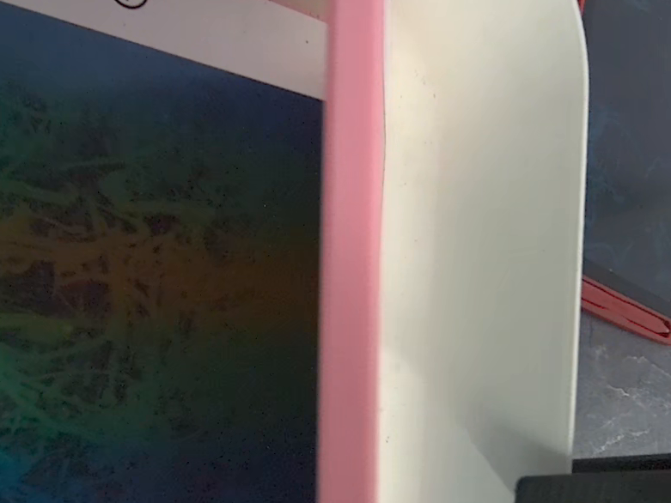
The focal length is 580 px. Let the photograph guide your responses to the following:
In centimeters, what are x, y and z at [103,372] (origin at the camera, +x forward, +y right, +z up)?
(17.0, -7.0, -3.5)

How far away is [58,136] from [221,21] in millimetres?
66

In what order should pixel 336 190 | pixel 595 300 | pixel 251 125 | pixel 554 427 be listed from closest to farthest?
1. pixel 336 190
2. pixel 554 427
3. pixel 251 125
4. pixel 595 300

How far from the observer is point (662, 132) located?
14.67 inches

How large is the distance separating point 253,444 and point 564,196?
13.0 centimetres

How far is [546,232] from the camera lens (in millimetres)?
197

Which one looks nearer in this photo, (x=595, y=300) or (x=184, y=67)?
(x=184, y=67)

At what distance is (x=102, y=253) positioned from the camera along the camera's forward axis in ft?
0.569

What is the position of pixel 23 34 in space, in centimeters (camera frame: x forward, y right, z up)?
(16.8, -8.6, 5.5)

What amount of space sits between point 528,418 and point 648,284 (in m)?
0.209

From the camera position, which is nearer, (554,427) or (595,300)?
(554,427)

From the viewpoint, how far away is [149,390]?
0.178 m

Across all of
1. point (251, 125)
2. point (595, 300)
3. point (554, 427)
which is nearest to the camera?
point (554, 427)

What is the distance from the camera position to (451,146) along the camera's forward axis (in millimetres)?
226

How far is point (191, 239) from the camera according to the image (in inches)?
7.46

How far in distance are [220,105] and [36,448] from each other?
116 mm

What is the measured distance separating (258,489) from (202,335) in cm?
5.6

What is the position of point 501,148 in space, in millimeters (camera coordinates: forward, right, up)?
(211, 58, 32)

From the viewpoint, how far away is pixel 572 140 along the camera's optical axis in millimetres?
194

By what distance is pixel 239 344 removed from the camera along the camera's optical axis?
0.196 meters

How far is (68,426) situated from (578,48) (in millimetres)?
190

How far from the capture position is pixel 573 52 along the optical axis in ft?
0.636
